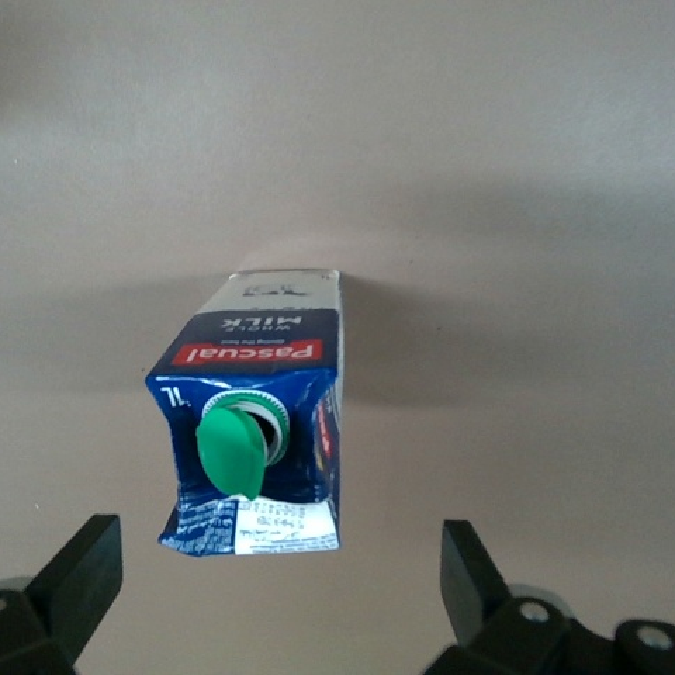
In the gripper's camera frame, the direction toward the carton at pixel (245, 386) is up.
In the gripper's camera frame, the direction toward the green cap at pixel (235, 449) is up.
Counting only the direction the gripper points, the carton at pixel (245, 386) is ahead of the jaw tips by 3 cm.
